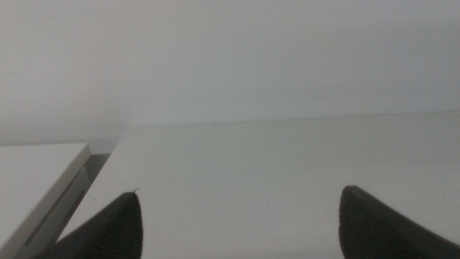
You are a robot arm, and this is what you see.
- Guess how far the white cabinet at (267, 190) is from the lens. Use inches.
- about 17.2 inches
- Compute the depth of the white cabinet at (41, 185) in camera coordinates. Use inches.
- about 18.8 inches
